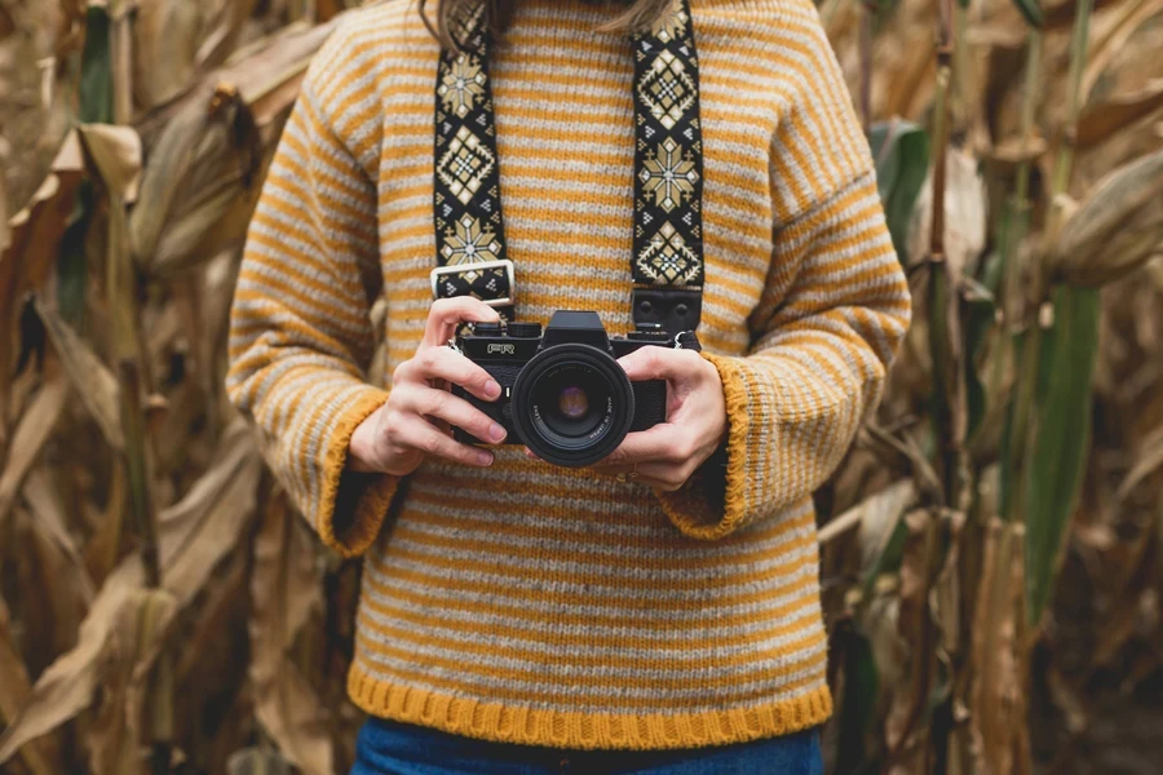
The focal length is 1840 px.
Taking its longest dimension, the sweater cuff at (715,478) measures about 0.11 m.
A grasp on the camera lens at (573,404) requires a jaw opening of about 0.07 m.
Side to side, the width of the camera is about 0.12 m.
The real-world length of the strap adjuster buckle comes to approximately 0.05 m.
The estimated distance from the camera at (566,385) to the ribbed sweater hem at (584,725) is 0.22 m.
